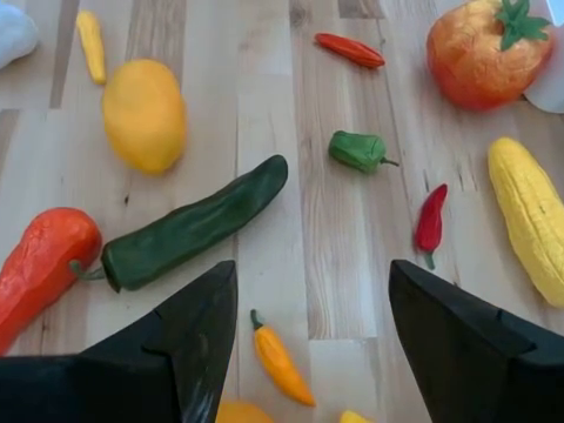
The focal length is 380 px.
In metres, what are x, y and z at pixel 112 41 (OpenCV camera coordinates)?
(-0.138, -0.138, 0.308)

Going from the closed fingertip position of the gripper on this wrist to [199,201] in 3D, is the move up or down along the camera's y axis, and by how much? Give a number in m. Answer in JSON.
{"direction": "up", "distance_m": 0.025}

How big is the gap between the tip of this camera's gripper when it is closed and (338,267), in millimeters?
150

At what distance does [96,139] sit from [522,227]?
29.9 centimetres

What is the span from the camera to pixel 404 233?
26.6 cm

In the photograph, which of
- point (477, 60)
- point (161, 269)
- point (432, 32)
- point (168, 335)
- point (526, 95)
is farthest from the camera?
point (526, 95)

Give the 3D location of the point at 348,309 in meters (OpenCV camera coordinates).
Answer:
(0.043, 0.063, 0.246)

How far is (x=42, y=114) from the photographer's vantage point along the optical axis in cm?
28.2

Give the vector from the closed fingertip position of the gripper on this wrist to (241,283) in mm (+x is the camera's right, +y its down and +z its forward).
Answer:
(-36, 28, 139)

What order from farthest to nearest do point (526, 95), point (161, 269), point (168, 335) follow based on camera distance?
point (526, 95) → point (161, 269) → point (168, 335)

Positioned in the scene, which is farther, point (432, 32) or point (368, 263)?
point (432, 32)

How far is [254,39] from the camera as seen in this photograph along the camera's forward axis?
12.45 inches

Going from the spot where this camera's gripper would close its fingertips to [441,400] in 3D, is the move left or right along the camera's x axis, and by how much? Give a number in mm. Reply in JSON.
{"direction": "right", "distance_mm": 24}

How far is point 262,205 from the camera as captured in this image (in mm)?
239

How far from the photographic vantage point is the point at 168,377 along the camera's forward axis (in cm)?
5.8

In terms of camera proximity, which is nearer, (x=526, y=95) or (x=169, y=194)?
(x=169, y=194)

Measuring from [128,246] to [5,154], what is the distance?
0.439 ft

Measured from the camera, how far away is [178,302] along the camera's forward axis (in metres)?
0.078

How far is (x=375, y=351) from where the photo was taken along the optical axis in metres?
0.238

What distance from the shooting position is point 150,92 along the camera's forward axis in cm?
23.4

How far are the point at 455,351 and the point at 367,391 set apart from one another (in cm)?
17.7

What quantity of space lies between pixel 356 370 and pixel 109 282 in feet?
0.515

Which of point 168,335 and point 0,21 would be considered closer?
point 168,335

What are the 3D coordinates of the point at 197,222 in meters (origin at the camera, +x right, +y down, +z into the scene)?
(-0.050, 0.007, 0.229)

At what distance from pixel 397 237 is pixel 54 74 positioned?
0.943 ft

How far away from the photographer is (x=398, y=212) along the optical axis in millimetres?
271

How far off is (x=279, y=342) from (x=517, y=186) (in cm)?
18.6
